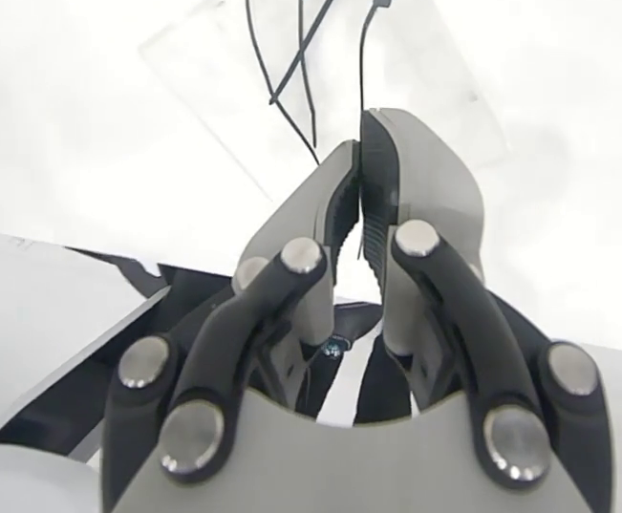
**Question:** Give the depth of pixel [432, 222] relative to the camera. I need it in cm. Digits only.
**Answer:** 9.8

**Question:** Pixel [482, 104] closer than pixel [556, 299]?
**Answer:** Yes

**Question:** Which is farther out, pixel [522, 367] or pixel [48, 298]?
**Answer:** pixel [48, 298]

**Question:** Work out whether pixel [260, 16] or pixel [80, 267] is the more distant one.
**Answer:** pixel [80, 267]

